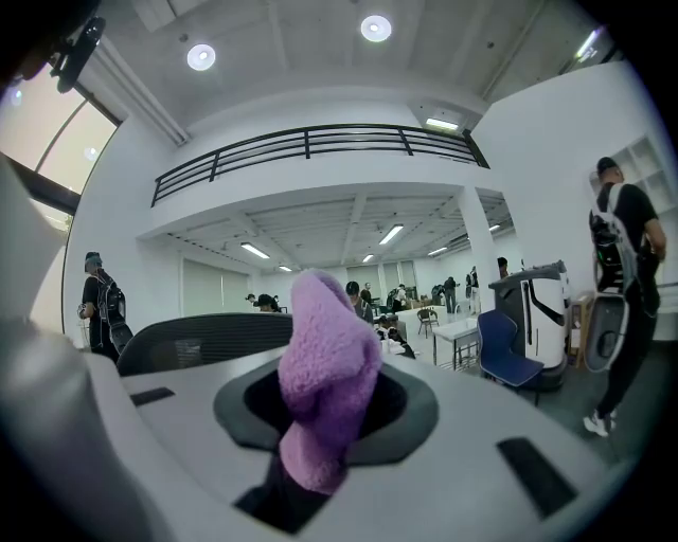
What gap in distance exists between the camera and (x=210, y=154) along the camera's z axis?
1783 mm

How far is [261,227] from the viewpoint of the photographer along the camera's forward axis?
8.872 ft

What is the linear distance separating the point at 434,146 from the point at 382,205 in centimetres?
128.4

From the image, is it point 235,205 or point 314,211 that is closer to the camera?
point 235,205

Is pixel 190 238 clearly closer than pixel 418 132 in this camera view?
No

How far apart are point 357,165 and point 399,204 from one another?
124.2cm

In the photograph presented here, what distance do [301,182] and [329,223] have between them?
4.643 ft

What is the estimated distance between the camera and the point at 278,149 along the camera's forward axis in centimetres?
181.5

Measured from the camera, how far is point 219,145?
190.2cm

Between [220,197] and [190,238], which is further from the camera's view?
[190,238]

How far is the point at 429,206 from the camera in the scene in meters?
2.568

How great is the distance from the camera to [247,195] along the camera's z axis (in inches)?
61.54

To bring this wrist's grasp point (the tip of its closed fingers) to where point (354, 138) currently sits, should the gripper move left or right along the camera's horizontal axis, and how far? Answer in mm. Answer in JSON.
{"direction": "right", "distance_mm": 315}

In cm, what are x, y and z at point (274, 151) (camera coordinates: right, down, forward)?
(-78.1, -160.2, 181.9)

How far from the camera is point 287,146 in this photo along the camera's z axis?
182.7 centimetres

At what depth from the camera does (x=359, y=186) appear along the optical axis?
1633mm

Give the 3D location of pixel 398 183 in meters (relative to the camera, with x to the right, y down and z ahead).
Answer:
(0.753, -0.970, 1.602)

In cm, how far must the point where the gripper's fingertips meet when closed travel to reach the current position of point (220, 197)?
216.0

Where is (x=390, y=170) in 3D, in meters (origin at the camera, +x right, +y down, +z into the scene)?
(0.657, -1.115, 1.582)

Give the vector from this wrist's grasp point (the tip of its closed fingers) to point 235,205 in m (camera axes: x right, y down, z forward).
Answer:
(-1.126, -0.798, 1.530)

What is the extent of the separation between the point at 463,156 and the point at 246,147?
3418 mm

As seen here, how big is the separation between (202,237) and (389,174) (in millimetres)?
3415

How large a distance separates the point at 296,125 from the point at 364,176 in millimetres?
1575

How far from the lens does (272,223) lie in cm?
267.0
